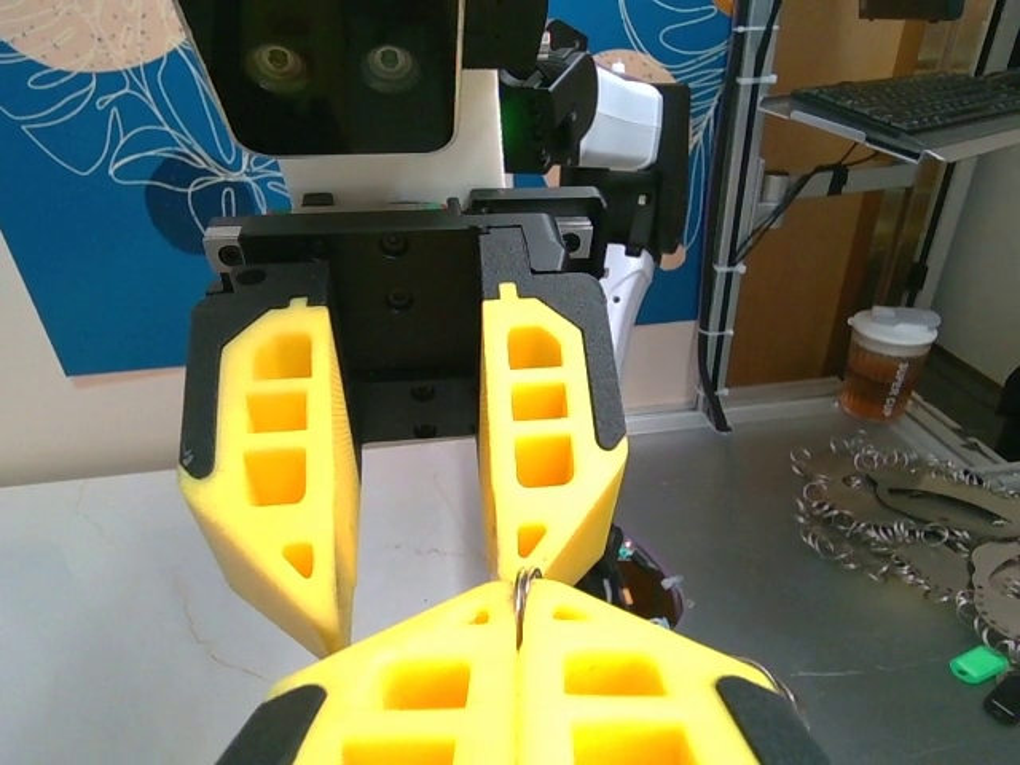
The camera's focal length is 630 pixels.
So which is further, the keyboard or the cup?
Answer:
The cup
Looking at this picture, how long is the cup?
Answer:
14.4 cm
